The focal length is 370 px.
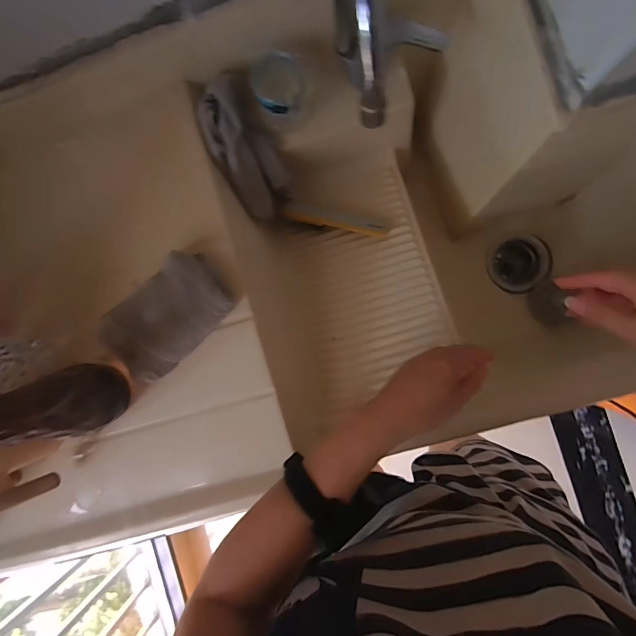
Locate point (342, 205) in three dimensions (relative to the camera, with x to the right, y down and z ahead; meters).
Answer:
(0.037, -0.172, 0.562)

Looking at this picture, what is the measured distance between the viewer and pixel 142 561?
51.22 inches

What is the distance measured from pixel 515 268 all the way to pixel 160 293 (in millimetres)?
645

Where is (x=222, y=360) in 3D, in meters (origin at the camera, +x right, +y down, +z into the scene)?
(-0.120, 0.053, 0.464)

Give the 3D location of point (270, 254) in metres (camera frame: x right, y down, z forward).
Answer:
(-0.069, -0.092, 0.539)

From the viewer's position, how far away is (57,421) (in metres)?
0.419

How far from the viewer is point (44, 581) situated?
3.205 ft

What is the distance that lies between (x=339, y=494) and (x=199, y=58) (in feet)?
1.716

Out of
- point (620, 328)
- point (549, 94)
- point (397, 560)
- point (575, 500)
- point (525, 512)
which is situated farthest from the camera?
point (575, 500)

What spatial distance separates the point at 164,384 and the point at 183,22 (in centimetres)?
42.9

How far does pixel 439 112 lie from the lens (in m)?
0.602

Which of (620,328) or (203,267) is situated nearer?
(620,328)

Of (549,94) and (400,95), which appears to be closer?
(549,94)

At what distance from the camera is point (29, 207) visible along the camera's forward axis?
20.48 inches

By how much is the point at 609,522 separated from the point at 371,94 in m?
1.538

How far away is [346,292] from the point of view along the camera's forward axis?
55.2 centimetres

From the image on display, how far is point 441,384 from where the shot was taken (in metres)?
0.352

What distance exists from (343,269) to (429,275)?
0.414 feet

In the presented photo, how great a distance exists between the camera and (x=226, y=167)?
490 mm

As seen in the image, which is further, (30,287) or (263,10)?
(30,287)

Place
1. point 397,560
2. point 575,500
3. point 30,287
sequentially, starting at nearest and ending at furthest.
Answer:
1. point 397,560
2. point 30,287
3. point 575,500

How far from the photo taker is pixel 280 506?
341 millimetres

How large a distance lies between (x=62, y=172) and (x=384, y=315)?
50.9 cm
